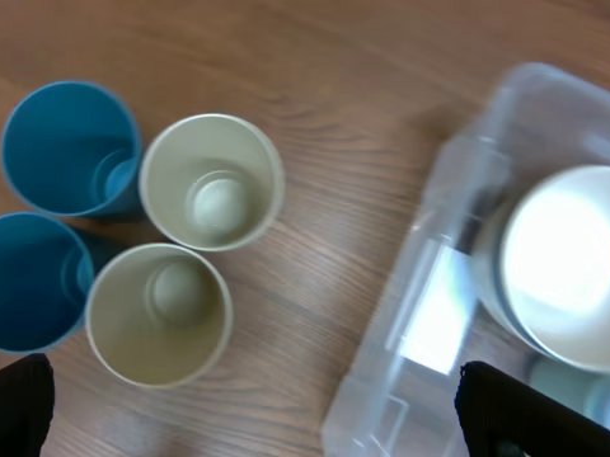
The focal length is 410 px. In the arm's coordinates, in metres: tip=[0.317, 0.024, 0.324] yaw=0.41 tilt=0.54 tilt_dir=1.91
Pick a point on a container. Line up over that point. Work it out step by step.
Container: at (555, 125)
Where the gripper would land: (244, 287)
Error right in the image ≈ 0.268 m
Error up in the image ≈ 0.147 m
Image right, in the arm's axes = (cos(yaw), sin(yaw)) = (cos(0.41), sin(0.41)) = (0.917, 0.399)
Image up, in the arm's axes = (-sin(yaw), cos(yaw)) = (-0.399, 0.917)
Move = error right * image right + error up * image up = 0.268 * (0.917, 0.399) + 0.147 * (-0.399, 0.917) = (0.187, 0.242) m
Goal = tip + move = (0.317, 0.024) + (0.187, 0.242) = (0.504, 0.266) m
Distance to move = sqrt(0.187^2 + 0.242^2) = 0.306 m
Lined up already (within 0.02 m)? 0.306 >= 0.02, so no
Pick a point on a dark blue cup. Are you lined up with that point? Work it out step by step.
Dark blue cup: at (70, 139)
Where the gripper would land: (244, 287)
Error right in the image ≈ -0.146 m
Error up in the image ≈ 0.124 m
Image right, in the arm's axes = (cos(yaw), sin(yaw)) = (cos(0.41), sin(0.41)) = (0.917, 0.399)
Image up, in the arm's axes = (-sin(yaw), cos(yaw)) = (-0.399, 0.917)
Move = error right * image right + error up * image up = -0.146 * (0.917, 0.399) + 0.124 * (-0.399, 0.917) = (-0.183, 0.055) m
Goal = tip + move = (0.317, 0.024) + (-0.183, 0.055) = (0.134, 0.079) m
Distance to move = sqrt((-0.183)^2 + 0.055^2) = 0.191 m
Lined up (within 0.02 m)? 0.191 >= 0.02, so no
